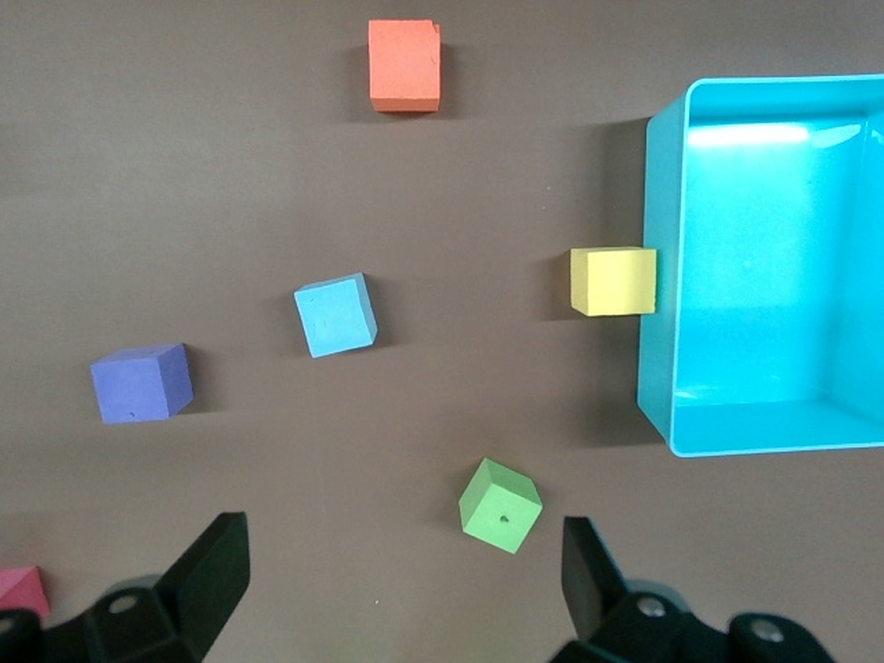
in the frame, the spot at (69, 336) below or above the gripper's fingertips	above
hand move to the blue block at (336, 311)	left by 3.3 in / up by 1.7 in / forward by 12.9 in
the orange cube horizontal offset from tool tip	left by 0.8 in
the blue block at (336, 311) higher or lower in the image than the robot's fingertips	higher
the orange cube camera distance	17.3 in
